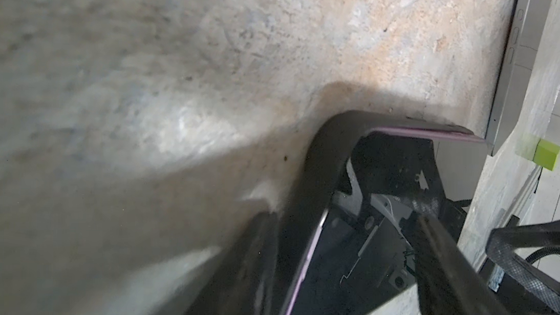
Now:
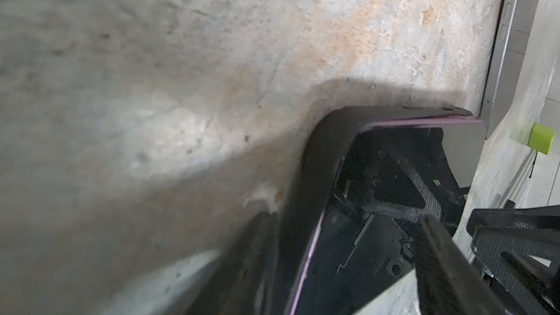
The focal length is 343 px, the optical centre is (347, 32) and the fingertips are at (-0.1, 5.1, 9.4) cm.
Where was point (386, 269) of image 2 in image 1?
[389, 281]
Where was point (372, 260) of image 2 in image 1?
[375, 272]
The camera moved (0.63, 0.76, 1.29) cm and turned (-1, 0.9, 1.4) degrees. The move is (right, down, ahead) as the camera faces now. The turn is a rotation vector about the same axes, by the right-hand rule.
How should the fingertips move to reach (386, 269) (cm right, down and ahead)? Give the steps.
In image 1: (389, 281)
Lens distortion: small, but non-square pixels can throw off triangulation
Estimated depth ~ 13.6 cm
Right of the camera ~ 1.6 cm
Down from the camera ~ 8.7 cm
Offset = (right, down, depth) - fingertips = (1.6, 8.7, 13.6) - (-0.1, 5.1, 9.4) = (1.7, 3.6, 4.2) cm
Between the fingers? no
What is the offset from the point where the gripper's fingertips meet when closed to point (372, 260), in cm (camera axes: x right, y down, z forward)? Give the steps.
In image 1: (375, 272)
Lens distortion: small, but non-square pixels can throw off triangulation
Estimated depth ~ 12.5 cm
Right of the camera ~ 0.9 cm
Down from the camera ~ 7.7 cm
Offset = (right, down, depth) - fingertips = (0.9, 7.7, 12.5) - (-0.1, 5.1, 9.4) = (1.0, 2.6, 3.1) cm
Between the fingers? no
